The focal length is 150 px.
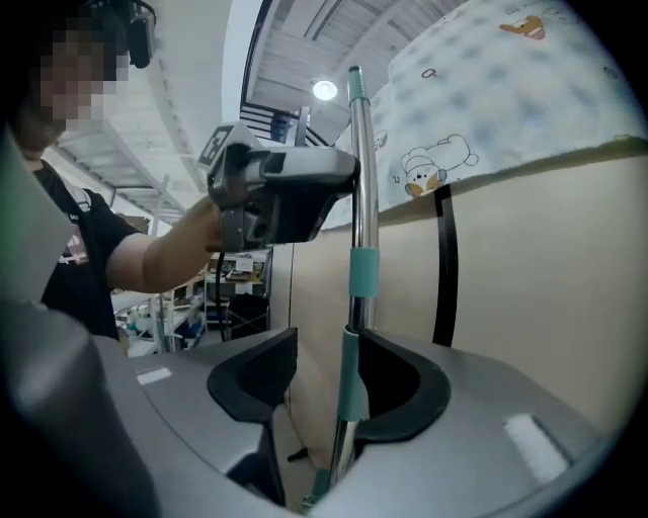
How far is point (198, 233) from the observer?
0.175 m

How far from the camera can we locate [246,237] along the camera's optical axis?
0.487 ft

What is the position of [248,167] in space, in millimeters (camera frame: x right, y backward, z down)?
(-76, -130, -88)

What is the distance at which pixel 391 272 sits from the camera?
283mm

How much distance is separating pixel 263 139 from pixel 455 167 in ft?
8.628

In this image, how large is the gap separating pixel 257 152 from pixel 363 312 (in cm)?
16.7

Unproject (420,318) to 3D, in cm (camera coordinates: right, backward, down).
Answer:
(15.6, -21.5, 10.1)

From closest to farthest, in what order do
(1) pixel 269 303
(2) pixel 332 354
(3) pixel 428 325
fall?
(3) pixel 428 325, (2) pixel 332 354, (1) pixel 269 303

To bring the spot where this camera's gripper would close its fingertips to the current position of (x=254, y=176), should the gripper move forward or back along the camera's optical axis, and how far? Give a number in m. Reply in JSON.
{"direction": "forward", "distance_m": 0.022}

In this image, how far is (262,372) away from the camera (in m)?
0.060

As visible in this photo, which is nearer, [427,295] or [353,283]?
[353,283]

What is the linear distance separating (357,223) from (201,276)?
119.98 inches

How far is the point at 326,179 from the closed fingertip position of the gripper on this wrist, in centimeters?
11.7

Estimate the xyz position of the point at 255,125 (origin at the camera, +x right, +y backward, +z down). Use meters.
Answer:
(-1.101, -1.863, -2.076)

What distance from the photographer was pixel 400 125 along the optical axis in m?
0.205

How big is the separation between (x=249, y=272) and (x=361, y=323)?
2.858 m

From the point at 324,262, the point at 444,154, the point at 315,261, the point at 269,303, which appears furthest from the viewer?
the point at 269,303

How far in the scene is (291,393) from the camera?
84.5cm

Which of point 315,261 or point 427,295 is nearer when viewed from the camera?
point 427,295

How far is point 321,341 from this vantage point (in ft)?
1.704

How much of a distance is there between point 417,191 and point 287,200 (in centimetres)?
18.3

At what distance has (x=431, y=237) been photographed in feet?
0.697

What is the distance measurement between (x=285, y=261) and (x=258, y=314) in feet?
3.226

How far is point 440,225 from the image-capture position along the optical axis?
19.3cm

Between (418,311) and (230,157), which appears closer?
(230,157)

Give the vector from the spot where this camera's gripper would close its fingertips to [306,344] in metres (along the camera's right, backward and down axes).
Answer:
(-0.080, -0.547, 0.361)

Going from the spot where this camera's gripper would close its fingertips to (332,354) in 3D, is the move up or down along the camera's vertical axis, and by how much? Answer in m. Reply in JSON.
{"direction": "down", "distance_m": 0.265}
